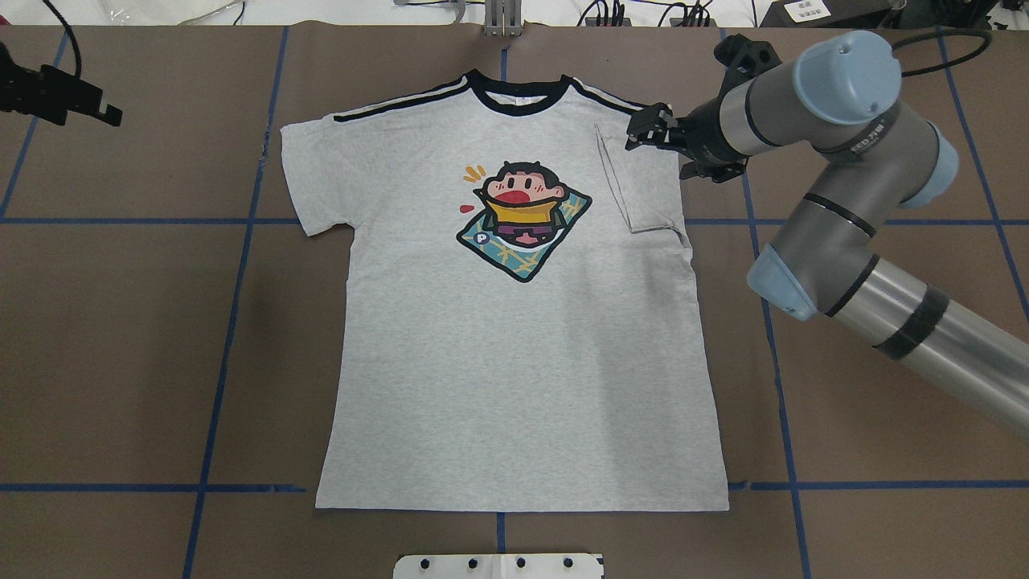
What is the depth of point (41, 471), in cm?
75.5
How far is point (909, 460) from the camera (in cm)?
77.9
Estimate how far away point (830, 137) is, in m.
0.515
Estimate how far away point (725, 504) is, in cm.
74.3
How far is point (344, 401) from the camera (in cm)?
79.1
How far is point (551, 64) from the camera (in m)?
1.017
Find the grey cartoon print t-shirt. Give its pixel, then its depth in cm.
(516, 323), 83.3 cm
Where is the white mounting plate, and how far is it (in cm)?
(549, 565), 71.1 cm
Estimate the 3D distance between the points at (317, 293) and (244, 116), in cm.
36.6
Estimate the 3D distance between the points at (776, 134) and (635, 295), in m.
0.355
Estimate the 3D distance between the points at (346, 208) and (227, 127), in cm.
26.9
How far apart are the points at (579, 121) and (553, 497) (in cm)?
61.0
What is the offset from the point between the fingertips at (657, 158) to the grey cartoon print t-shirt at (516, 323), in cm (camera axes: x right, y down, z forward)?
-19.4, 23.2, 5.8
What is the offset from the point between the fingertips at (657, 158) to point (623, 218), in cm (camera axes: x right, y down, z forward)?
-2.3, 6.7, 12.5
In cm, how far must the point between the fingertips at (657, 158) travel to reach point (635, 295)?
20.7
